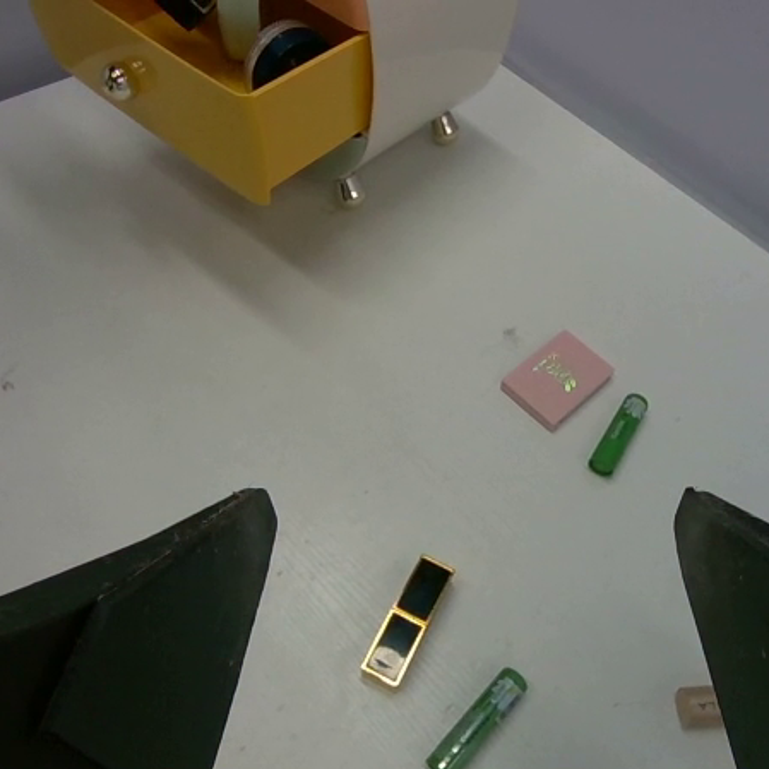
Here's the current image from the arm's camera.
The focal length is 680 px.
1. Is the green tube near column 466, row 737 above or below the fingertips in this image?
Below.
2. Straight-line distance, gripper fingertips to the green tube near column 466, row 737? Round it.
26 cm.
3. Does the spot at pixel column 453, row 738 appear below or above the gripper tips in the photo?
Below.
